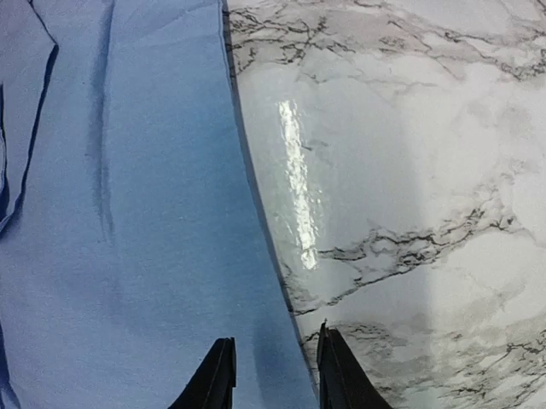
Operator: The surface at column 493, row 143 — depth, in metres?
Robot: 0.114 metres, roughly.
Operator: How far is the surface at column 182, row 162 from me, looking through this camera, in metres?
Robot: Roughly 0.148 metres.
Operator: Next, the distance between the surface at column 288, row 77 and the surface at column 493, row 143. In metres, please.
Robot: Straight line: 0.110 metres.
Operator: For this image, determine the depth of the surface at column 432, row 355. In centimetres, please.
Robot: Its depth is about 11.3 centimetres.
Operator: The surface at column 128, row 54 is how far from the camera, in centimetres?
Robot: The camera is 16.6 centimetres from the surface at column 128, row 54.
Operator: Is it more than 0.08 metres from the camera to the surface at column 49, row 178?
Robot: yes
